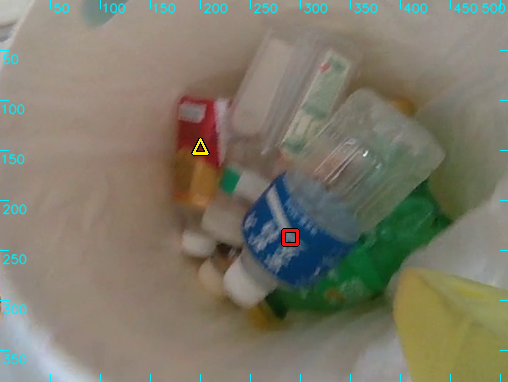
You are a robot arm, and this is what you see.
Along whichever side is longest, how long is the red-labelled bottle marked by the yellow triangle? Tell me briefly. Estimated 87 millimeters.
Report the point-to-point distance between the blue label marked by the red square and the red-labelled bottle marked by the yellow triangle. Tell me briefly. Close to 112 millimeters.
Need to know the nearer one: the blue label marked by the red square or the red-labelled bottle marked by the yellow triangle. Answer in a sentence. The closer one is the blue label.
